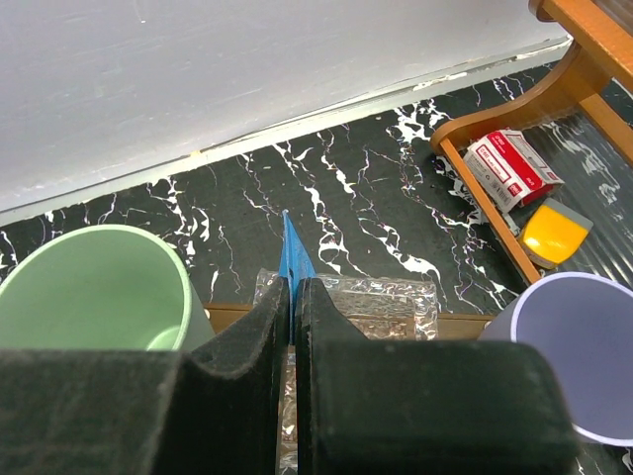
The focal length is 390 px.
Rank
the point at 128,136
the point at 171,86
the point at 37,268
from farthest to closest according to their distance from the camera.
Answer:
1. the point at 128,136
2. the point at 171,86
3. the point at 37,268

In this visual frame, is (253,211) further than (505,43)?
No

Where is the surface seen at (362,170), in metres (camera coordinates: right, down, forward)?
(0.045, -0.070, 0.385)

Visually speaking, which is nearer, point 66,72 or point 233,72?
point 66,72

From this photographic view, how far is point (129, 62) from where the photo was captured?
31.7cm

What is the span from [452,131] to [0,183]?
1.396 ft

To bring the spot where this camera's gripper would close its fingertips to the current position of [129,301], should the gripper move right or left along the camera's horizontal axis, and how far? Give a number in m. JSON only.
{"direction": "left", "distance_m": 0.102}

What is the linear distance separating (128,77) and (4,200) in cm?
17.8

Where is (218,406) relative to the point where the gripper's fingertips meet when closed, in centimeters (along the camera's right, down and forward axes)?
(-0.4, 0.3, -10.2)

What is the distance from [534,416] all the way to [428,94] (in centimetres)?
45.5

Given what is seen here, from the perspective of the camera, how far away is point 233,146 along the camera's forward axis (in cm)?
40.4

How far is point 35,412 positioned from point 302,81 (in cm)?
41.5

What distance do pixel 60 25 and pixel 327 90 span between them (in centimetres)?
24.7

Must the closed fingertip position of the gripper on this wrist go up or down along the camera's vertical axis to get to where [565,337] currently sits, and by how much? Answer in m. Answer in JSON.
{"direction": "down", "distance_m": 0.040}

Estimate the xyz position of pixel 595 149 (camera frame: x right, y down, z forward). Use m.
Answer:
(0.282, -0.092, 0.390)

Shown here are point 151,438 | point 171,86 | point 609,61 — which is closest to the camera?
point 151,438

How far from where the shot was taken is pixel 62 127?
34.0 cm

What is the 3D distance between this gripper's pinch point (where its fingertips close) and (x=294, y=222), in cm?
21.3

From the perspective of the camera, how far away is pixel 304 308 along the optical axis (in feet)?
0.352

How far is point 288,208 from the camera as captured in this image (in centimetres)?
36.6

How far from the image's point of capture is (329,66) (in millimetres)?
403

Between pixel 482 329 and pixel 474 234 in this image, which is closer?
pixel 482 329

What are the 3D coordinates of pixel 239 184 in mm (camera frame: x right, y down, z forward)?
(-75, -55, 379)

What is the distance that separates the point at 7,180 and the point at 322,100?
1.057ft

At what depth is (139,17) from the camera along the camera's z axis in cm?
29.4

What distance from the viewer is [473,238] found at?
35.0cm

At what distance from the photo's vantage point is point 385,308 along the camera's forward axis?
0.720 feet
